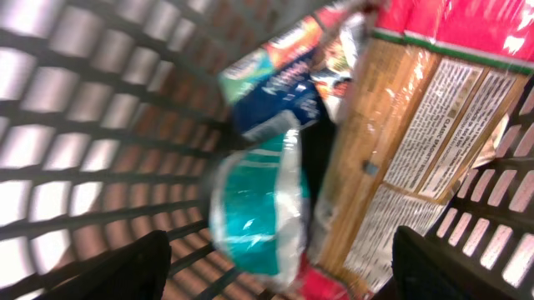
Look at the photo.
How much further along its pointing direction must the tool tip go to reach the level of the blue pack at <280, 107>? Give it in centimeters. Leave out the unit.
15.0
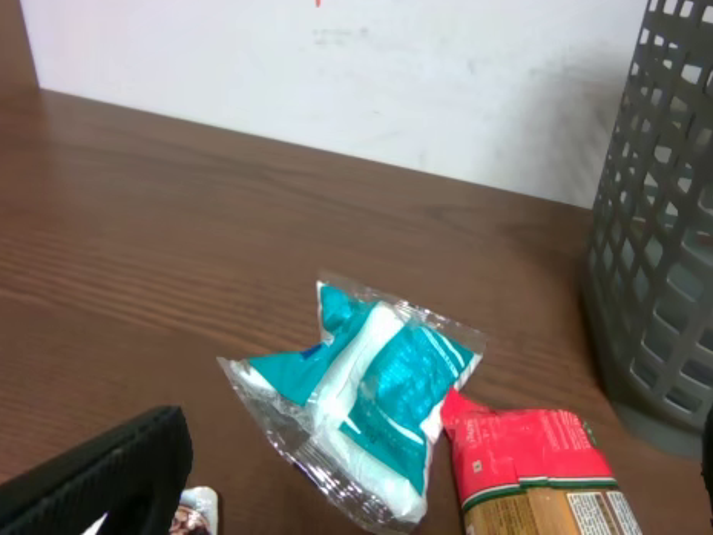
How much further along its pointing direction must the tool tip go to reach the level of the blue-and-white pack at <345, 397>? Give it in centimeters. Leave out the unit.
10.5
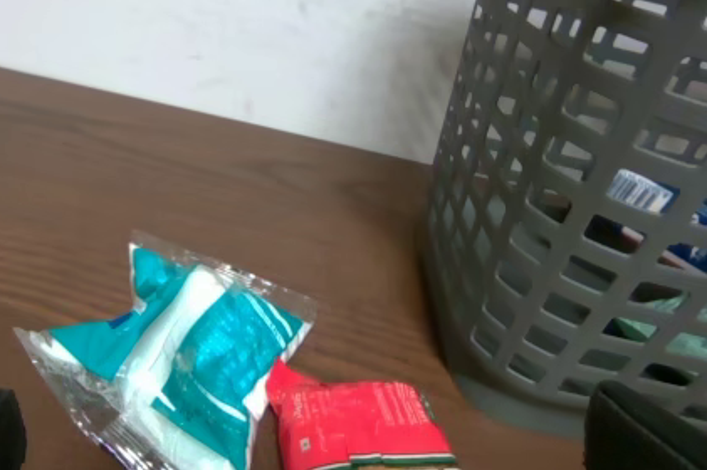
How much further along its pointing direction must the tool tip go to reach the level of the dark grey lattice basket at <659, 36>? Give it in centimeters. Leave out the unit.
12.9
